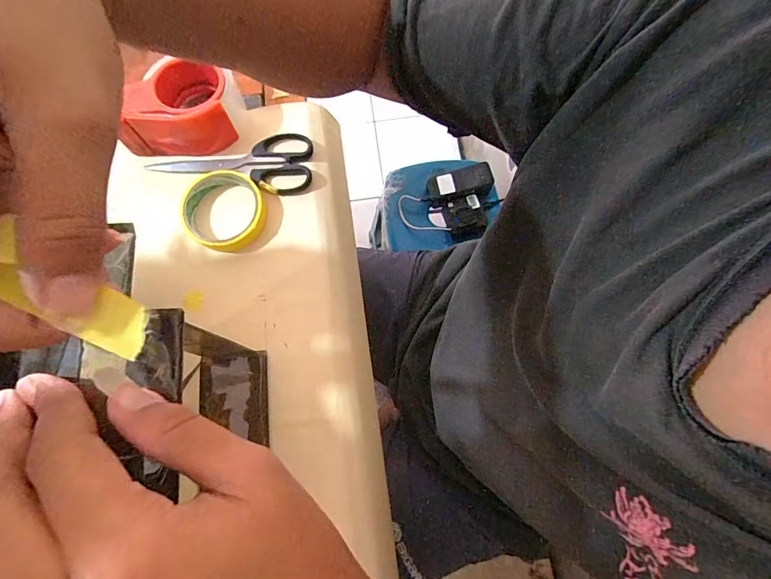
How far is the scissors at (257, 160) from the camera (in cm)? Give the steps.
Edges: (145, 168), (309, 168)
Actual span across the line of sight ≈ 19.1 cm
Span in pixels = 309 - 145 = 164 px
Focal length ≈ 380 px
Distance = focal length · actual span / span in pixels = 380 · 19.1 / 164 = 44.3 cm
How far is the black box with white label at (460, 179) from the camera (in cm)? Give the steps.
Edges: (427, 184), (493, 178)
Actual span across the line of sight ≈ 13.5 cm
Span in pixels = √((493 - 427)² + (184 - 178)²) = 66 px
Distance = focal length · actual span / span in pixels = 380 · 13.5 / 66 = 77.7 cm
